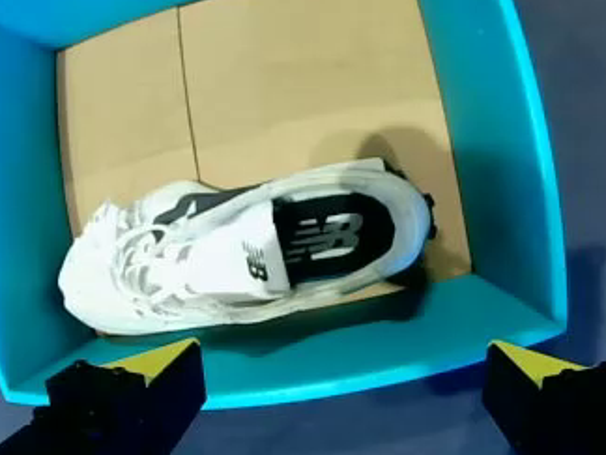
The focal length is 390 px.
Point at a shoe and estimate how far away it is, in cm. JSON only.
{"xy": [197, 257], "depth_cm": 22.7}
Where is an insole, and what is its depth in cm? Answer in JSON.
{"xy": [330, 234], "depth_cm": 27.1}
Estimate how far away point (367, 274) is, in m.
0.220
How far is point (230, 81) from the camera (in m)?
0.310
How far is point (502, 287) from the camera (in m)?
0.261
